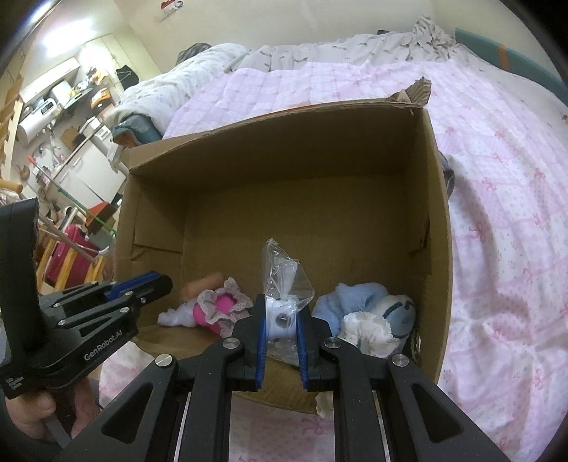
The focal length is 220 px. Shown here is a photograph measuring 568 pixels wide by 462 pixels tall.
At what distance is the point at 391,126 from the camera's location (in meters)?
0.118

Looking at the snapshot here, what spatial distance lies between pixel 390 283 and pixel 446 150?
0.773 ft

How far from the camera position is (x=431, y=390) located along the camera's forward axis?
0.155 ft

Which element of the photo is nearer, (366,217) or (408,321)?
(408,321)

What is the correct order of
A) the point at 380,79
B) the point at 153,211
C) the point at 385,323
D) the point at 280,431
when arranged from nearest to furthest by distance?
the point at 385,323, the point at 280,431, the point at 153,211, the point at 380,79

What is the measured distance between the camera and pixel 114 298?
0.454 feet

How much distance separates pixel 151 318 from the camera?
22.2 cm

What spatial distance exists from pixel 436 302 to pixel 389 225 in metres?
0.105

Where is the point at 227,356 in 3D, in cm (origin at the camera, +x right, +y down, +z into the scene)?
(-2.0, 4.0, 7.1)

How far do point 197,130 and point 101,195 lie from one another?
2.392m

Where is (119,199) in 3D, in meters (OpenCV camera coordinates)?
(-1.937, -0.551, 2.022)

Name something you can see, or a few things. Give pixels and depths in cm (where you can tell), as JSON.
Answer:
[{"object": "pink quilt", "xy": [504, 213]}, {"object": "open cardboard box", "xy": [437, 199], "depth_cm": 9.6}]

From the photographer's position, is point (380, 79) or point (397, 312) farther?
point (380, 79)

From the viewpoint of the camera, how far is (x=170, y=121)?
0.479 metres

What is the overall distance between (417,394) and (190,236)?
29.1cm

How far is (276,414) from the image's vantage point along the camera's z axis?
16.1 centimetres

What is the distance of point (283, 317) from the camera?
10.6cm

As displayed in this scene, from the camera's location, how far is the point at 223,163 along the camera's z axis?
0.192m
